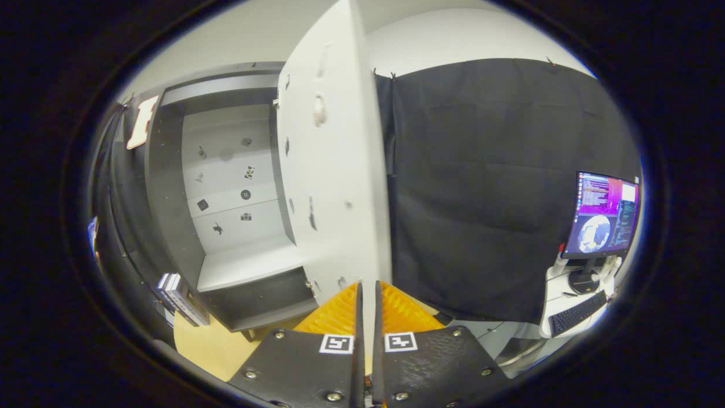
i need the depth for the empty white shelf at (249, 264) I'd say 46.0 cm.
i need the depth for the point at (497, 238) I'd say 66.9 cm.
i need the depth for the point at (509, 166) I'd say 58.4 cm.
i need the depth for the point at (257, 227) I'd say 65.8 cm.
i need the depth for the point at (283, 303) I'd say 52.1 cm.
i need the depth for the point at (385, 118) I'd say 99.7 cm.
